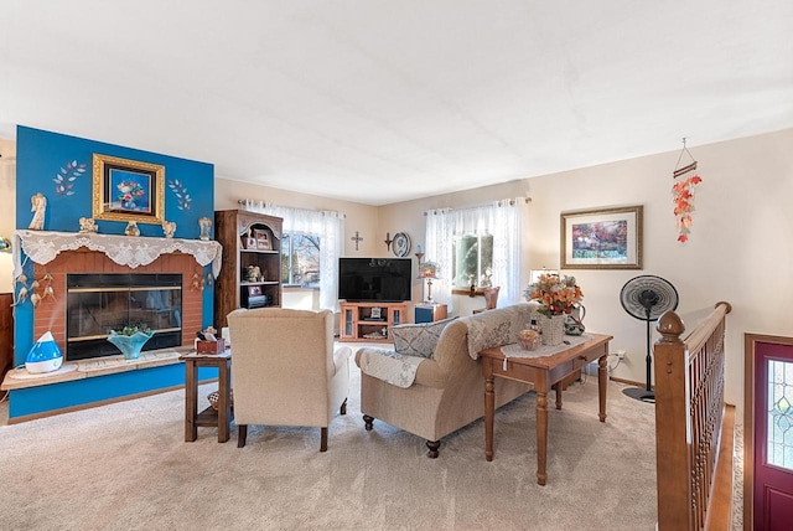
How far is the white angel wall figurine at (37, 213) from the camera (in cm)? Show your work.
Endpoints: (39, 192), (36, 230)
Real size ≈ 32.0 cm
Apparent size = √((39 - 36)² + (230 - 192)²) = 38 px
Focal length ≈ 370 px
Distance from the camera = focal length · real size / apparent size = 370 · 32.0 / 38 = 311.6 cm
